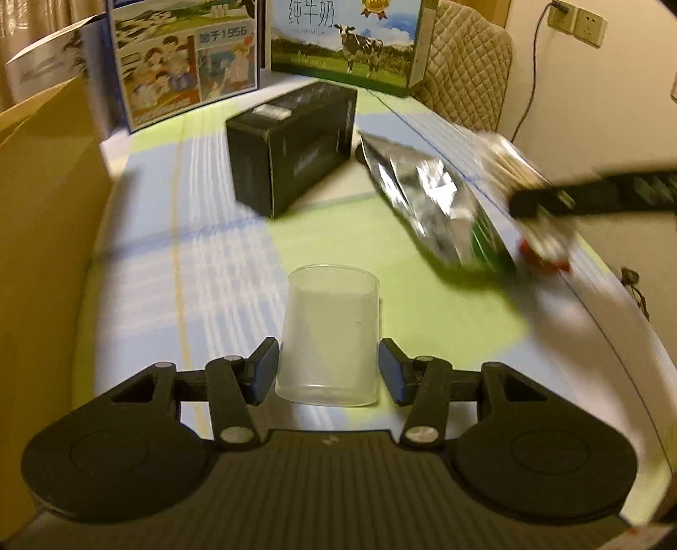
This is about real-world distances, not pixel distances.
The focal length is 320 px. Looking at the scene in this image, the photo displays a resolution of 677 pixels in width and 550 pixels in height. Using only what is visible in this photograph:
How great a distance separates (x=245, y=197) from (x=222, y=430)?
0.706 ft

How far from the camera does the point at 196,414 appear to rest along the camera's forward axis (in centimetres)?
14.6

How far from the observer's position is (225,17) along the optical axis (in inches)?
12.65

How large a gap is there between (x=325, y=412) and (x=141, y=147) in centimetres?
36.8

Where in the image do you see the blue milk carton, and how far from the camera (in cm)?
(186, 55), 32.7 cm

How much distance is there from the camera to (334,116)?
0.249 meters

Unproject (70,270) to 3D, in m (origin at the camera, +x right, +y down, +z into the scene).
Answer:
(-0.189, 0.003, 0.172)

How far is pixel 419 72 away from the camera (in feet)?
1.564

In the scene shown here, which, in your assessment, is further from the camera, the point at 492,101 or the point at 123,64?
the point at 492,101

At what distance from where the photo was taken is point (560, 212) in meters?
0.127

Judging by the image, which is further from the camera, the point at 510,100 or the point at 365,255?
the point at 510,100

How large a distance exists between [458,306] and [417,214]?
0.259 feet

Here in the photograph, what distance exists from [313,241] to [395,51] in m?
0.384

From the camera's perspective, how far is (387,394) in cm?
16.3

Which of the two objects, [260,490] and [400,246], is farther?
[400,246]

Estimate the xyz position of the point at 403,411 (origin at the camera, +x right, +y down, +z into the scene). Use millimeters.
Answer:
(40, 79, 157)

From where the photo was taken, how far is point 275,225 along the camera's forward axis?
0.247 metres

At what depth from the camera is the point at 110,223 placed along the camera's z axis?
0.780ft

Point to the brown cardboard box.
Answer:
(38, 262)
